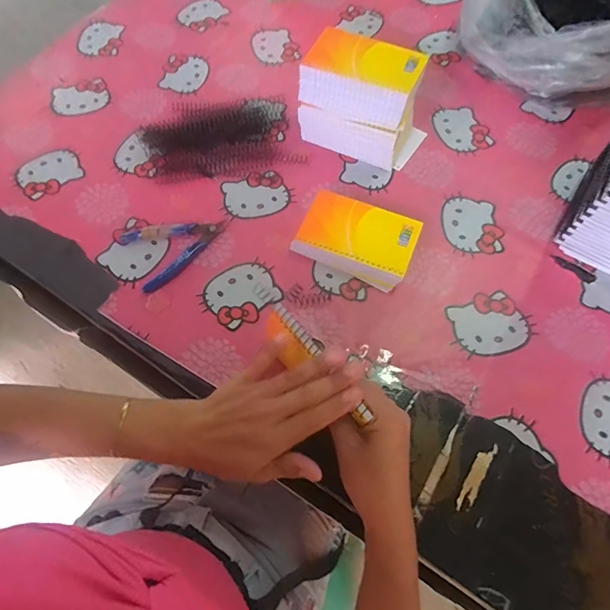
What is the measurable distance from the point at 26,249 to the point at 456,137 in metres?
0.577

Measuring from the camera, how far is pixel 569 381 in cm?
42.1

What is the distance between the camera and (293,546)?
0.487m

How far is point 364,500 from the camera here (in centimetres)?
33.2

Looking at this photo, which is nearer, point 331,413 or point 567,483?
point 331,413

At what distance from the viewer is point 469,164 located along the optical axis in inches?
21.42

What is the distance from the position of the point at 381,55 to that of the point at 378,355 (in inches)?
13.83

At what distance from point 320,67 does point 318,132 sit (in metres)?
0.080

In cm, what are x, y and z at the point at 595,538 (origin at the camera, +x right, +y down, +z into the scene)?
(26.2, 21.0, 36.4)

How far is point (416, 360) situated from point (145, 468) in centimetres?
42.8

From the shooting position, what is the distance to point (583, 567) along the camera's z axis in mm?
356

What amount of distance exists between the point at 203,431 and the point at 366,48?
0.466 meters

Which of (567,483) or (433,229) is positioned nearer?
(567,483)

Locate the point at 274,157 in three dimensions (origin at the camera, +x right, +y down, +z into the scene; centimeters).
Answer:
(-4.2, -19.9, 54.7)

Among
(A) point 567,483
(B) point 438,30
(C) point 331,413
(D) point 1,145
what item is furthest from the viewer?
(B) point 438,30

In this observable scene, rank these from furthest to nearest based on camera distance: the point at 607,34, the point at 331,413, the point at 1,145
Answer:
1. the point at 1,145
2. the point at 607,34
3. the point at 331,413

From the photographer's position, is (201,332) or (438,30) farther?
(438,30)

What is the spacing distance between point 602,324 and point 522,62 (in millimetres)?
351

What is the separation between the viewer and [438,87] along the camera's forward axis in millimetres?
600

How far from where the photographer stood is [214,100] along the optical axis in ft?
1.958

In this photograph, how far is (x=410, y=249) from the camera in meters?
0.463

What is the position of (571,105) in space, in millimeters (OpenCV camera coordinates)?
(384, -288, 583)

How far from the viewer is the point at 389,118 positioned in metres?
0.482
